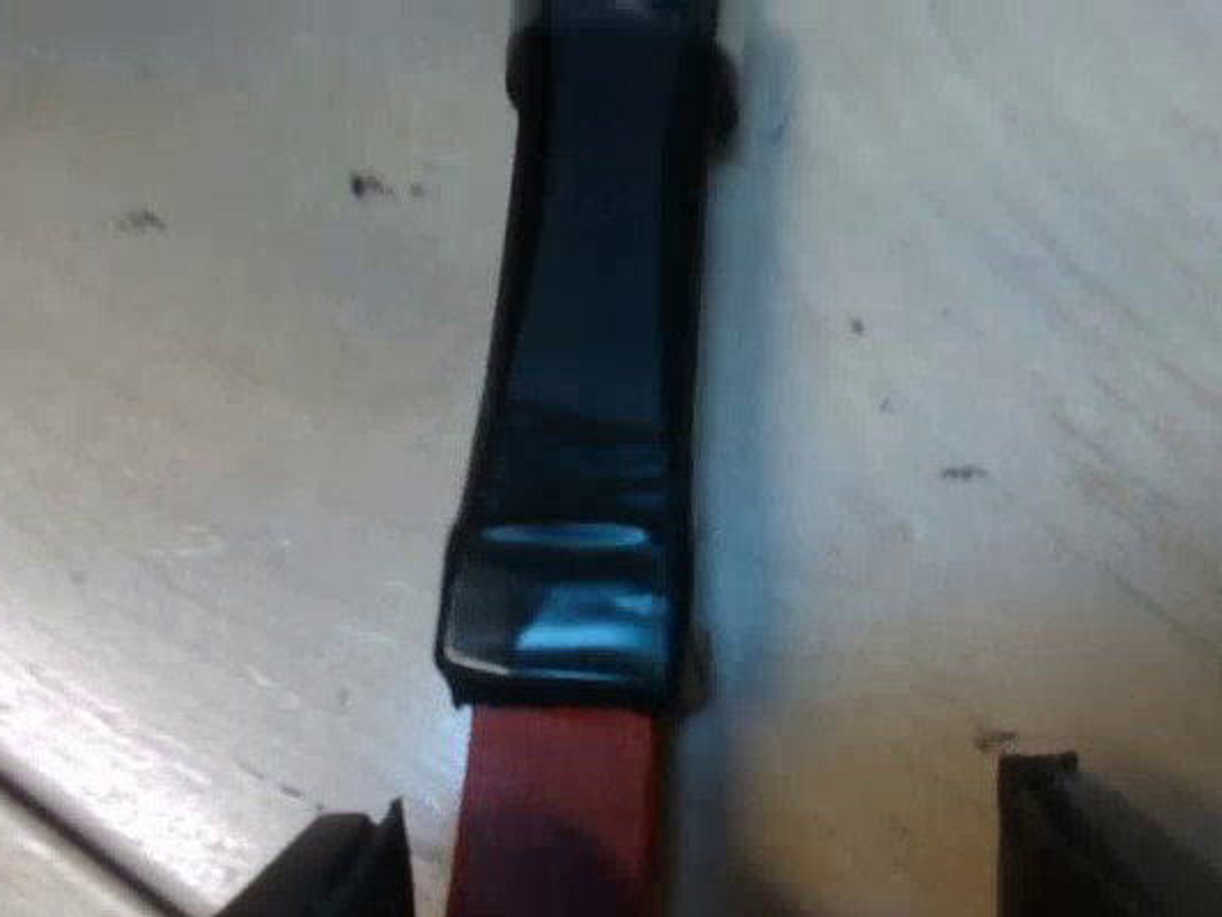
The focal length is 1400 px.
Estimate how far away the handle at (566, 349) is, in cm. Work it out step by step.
Physical span ~ 2.1 cm
Edges: (492, 343), (695, 361)
Apparent span = sqrt((695 - 492)**2 + (361 - 343)**2) = 204 px
Distance from the camera = focal length * physical span / apparent span = 1400 * 2.1 / 204 = 14.4 cm
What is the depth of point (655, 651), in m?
0.138
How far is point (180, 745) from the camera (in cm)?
16.3
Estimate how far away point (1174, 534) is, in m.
0.168
